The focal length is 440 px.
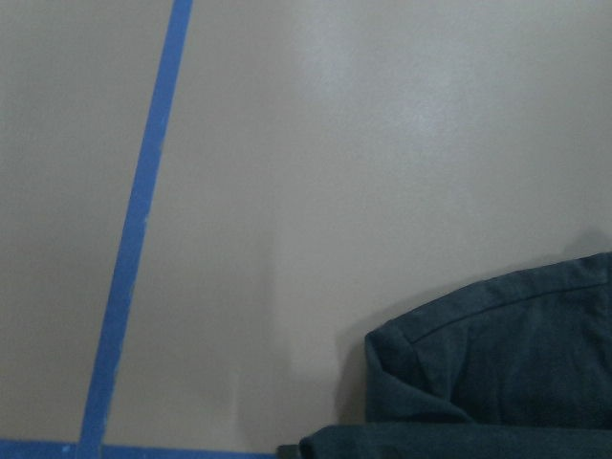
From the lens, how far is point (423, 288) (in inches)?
8.88

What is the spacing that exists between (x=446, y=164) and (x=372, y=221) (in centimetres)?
5.7

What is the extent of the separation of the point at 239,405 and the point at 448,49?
23.3 centimetres

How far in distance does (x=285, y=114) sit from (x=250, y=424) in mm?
154

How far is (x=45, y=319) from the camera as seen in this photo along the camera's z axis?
19.0 cm

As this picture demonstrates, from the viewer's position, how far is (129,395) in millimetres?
188

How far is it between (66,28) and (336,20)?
0.146 meters

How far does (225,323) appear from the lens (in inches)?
7.98

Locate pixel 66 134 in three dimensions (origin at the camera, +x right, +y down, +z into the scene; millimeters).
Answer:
(-115, -47, 214)

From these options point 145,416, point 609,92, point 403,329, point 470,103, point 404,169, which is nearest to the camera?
point 145,416

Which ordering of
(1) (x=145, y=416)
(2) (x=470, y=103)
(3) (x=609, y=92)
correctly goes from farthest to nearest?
(3) (x=609, y=92) > (2) (x=470, y=103) > (1) (x=145, y=416)

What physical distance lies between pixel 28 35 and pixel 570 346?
0.319 metres

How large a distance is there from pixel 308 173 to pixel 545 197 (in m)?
0.138

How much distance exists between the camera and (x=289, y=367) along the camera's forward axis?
20.3 centimetres

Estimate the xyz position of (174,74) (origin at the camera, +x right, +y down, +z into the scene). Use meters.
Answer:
(-0.069, -0.083, 0.233)

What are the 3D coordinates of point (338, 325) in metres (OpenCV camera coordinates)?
(0.016, 0.045, 0.212)

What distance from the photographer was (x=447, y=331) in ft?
0.708

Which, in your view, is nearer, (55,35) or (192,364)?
(192,364)

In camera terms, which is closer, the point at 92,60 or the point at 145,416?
the point at 145,416

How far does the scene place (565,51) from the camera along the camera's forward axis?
28.7cm

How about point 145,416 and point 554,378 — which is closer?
point 145,416

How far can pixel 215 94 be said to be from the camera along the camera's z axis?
234mm

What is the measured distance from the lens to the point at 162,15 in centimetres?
24.1
